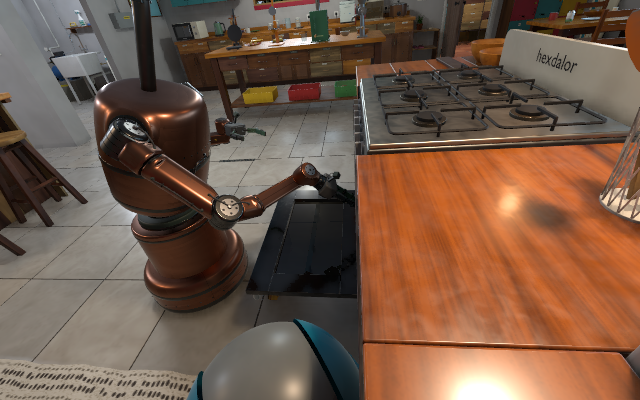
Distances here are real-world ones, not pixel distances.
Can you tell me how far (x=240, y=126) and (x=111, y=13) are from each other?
446.2 centimetres

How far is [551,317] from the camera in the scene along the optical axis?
0.327 m

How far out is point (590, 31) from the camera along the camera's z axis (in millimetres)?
3253

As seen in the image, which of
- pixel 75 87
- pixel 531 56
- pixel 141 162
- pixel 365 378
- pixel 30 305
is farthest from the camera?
pixel 75 87

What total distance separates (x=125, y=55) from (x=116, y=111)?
479.7cm

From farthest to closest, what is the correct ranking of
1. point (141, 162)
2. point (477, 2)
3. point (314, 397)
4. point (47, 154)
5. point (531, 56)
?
point (477, 2) → point (47, 154) → point (531, 56) → point (141, 162) → point (314, 397)

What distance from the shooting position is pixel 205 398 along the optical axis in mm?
483

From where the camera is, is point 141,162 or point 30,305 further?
point 30,305

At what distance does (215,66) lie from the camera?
343.6cm

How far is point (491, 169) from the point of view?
1.966 ft

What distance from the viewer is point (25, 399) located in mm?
1164

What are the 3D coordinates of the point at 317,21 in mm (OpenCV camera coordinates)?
(-28, -1982, 3147)

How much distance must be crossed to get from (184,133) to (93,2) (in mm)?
4737

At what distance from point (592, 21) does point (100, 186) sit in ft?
18.163

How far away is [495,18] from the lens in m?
5.033

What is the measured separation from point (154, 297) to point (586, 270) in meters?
1.624

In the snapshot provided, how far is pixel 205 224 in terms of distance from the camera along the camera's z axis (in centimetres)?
132.5

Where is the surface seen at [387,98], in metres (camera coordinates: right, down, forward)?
(0.242, -0.364, 1.016)

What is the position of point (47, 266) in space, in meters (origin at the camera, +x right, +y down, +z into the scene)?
(-1.760, 0.430, 1.831)

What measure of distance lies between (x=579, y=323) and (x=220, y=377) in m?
0.526

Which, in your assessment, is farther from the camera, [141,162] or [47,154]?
[47,154]

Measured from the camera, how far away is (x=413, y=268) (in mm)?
404
